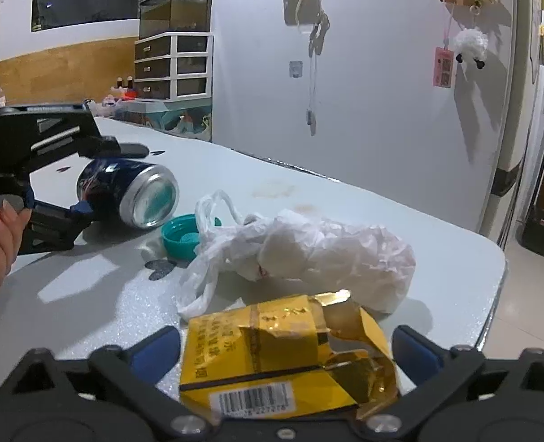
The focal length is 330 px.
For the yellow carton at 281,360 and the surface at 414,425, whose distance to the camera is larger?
The yellow carton at 281,360 lies farther out.
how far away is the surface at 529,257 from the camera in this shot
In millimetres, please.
Roughly 1613 millimetres from the viewpoint.
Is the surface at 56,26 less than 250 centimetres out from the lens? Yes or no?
yes
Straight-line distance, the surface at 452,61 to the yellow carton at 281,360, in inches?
Roughly 31.9 inches in a straight line.
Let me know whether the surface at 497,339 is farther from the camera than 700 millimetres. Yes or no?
yes
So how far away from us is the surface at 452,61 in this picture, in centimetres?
Around 64.8 centimetres.
